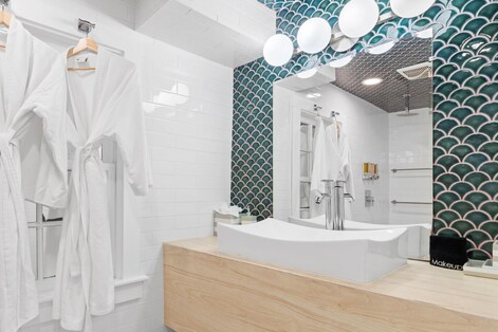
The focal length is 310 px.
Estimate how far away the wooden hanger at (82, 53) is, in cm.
151.9
